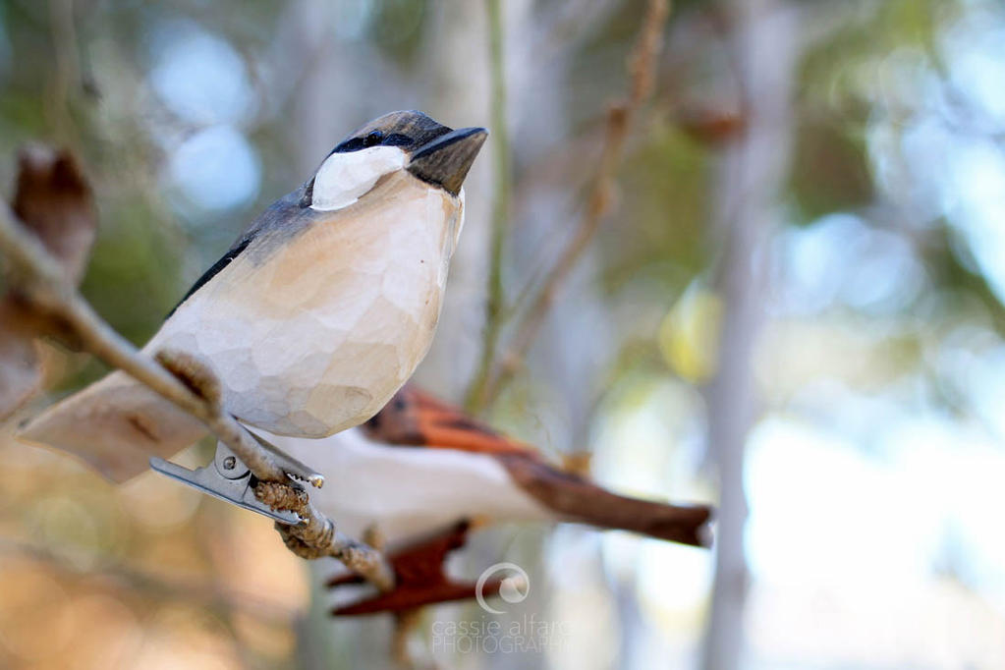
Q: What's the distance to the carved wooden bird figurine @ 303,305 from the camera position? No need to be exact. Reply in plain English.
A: Along the camera's viewing axis, the carved wooden bird figurine @ 303,305 is 30 centimeters out.
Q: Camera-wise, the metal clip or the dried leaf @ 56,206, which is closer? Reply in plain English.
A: Of the metal clip and the dried leaf @ 56,206, nearest the camera position is the dried leaf.
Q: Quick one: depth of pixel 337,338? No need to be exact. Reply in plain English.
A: The depth at pixel 337,338 is 30 centimeters.
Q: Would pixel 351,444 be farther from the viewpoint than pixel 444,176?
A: yes
